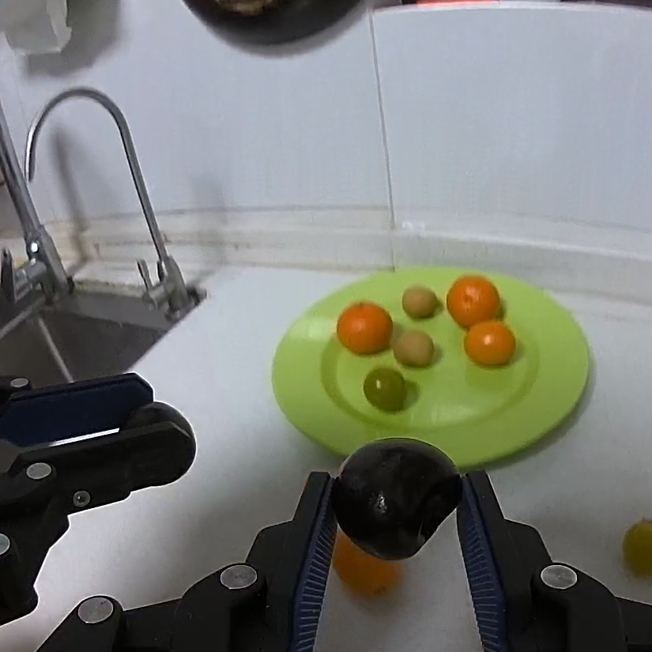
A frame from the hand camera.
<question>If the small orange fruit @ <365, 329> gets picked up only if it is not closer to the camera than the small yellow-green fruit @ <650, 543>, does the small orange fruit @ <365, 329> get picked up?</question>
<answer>Yes.</answer>
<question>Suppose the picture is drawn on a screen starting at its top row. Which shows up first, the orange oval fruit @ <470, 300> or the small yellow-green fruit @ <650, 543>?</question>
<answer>The orange oval fruit.</answer>
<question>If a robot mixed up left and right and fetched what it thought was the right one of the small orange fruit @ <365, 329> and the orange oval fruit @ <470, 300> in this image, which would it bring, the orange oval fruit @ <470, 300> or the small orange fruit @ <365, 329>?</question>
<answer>The small orange fruit.</answer>
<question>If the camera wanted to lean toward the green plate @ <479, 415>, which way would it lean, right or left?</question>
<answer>Right.</answer>
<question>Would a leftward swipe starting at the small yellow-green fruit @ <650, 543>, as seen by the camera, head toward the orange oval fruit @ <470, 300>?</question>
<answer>Yes.</answer>
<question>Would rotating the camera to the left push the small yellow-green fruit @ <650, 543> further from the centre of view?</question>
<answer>Yes.</answer>
